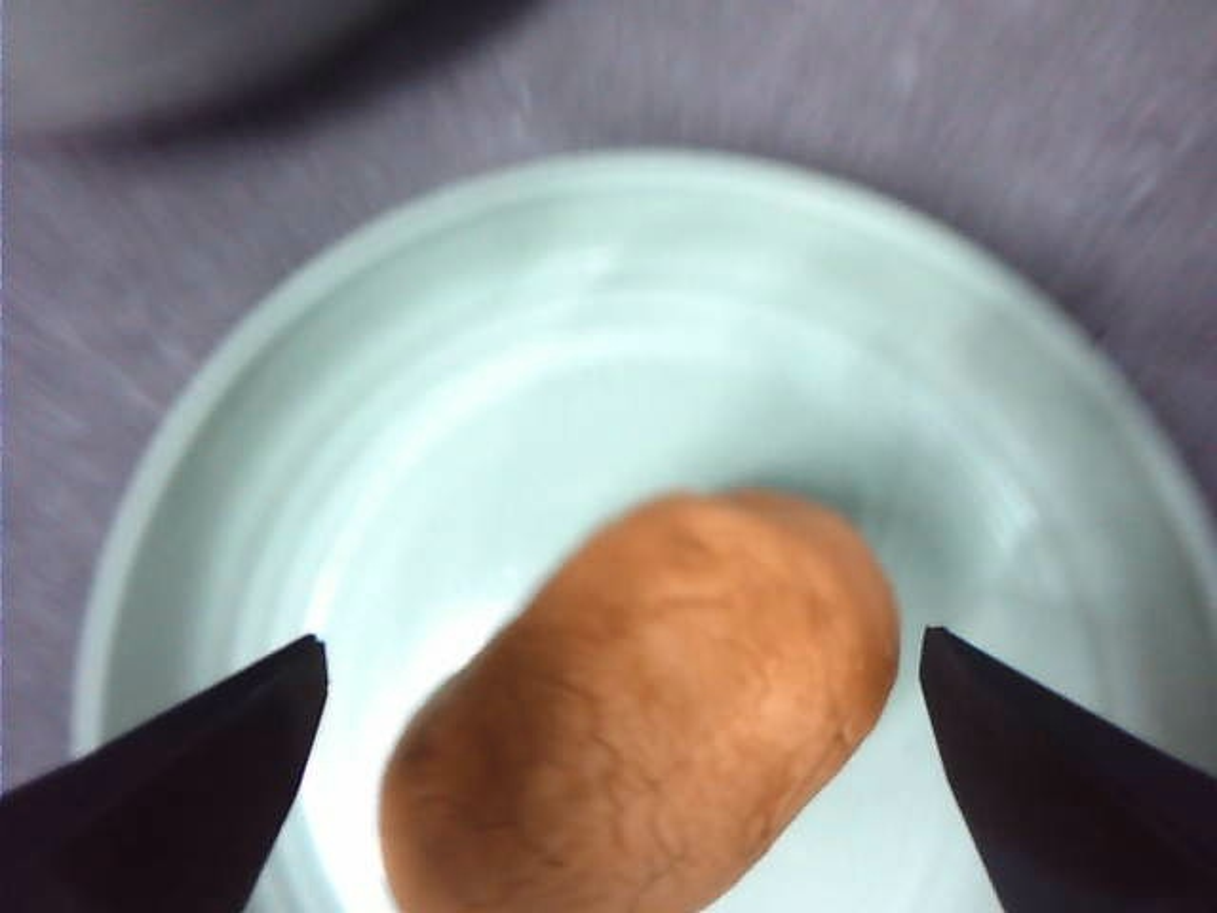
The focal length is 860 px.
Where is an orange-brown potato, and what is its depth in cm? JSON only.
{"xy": [649, 714], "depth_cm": 11.3}
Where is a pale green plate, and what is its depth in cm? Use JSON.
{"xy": [571, 307], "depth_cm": 16.8}
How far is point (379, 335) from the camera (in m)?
0.166
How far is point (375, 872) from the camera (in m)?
0.171
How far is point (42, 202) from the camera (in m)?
0.203
